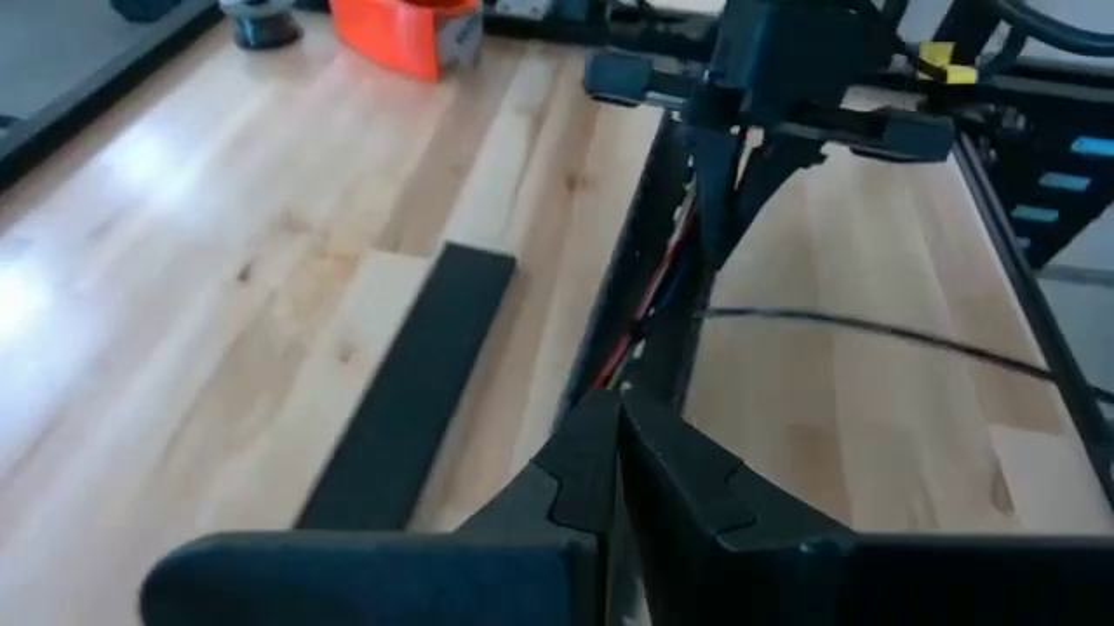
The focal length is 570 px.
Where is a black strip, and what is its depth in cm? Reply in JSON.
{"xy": [373, 479], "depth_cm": 28.5}
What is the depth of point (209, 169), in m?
0.439
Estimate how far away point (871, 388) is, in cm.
34.0
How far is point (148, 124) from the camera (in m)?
0.472
